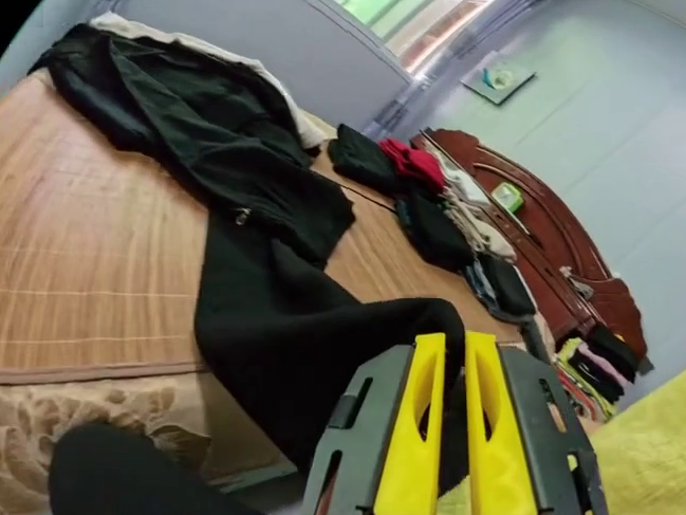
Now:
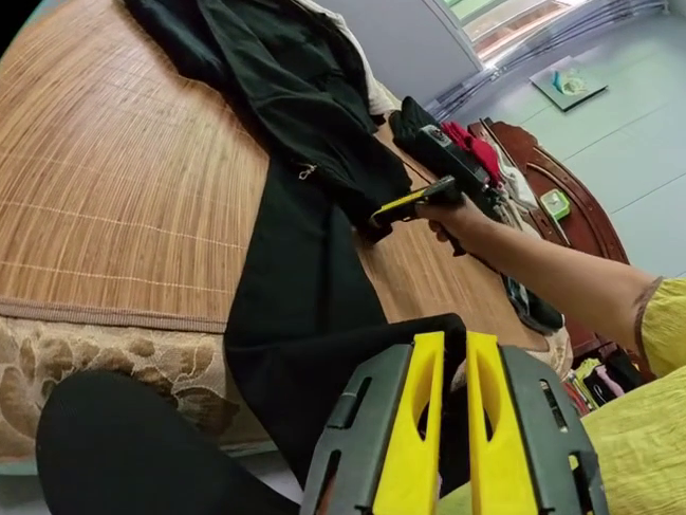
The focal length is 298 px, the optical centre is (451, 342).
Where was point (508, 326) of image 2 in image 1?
[481, 322]
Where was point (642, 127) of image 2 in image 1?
[576, 104]
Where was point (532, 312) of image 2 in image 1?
[501, 305]
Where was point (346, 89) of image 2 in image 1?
[274, 130]
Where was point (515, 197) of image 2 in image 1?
[464, 198]
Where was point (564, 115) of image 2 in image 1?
[500, 109]
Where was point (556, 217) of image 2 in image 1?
[510, 209]
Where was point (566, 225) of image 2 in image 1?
[521, 215]
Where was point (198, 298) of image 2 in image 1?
[156, 346]
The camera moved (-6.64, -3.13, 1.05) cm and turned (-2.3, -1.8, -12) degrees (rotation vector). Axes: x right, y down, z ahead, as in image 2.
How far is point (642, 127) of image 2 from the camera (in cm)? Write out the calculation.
In image 1: (576, 104)
Lens distortion: too large to triangulate
Estimated depth ≈ 188.1 cm
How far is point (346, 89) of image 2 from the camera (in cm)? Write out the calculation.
In image 1: (274, 130)
Lens distortion: too large to triangulate
Estimated depth ≈ 73.6 cm
